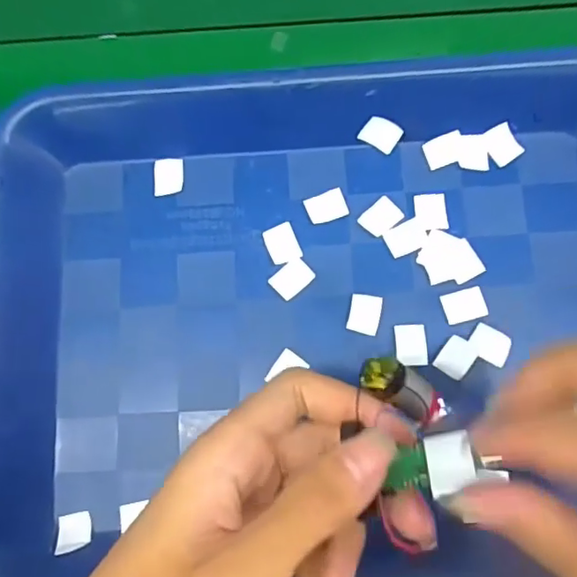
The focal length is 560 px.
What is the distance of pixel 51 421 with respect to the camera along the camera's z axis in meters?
0.280

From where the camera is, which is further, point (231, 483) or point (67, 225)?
point (67, 225)

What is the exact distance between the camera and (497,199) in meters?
0.298

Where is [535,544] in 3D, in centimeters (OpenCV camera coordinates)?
(6.9, 7.2, 15.7)

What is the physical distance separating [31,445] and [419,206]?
0.228 m

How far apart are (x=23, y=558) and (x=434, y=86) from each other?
30.1 cm

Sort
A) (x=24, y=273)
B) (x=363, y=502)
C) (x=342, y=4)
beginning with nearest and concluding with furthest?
1. (x=363, y=502)
2. (x=24, y=273)
3. (x=342, y=4)

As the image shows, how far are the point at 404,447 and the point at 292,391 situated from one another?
4.4 centimetres

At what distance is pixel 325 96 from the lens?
0.932 ft

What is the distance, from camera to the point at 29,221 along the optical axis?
290 mm

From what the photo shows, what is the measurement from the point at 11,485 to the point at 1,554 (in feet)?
0.095

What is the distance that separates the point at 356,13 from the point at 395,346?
244 millimetres

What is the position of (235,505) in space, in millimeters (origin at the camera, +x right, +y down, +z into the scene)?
(-17, 70, 180)

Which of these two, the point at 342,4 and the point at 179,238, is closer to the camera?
the point at 179,238

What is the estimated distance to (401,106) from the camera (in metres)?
0.292

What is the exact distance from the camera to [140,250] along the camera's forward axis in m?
0.301

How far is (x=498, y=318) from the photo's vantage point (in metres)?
0.281

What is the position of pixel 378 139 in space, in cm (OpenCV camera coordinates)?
(4.9, -8.0, 30.2)

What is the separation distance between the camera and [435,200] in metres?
0.297

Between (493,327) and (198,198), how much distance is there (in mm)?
168

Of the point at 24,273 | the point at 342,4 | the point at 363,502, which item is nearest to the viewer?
the point at 363,502

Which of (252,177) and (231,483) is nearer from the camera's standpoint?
(231,483)

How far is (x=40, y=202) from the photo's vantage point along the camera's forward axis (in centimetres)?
29.4
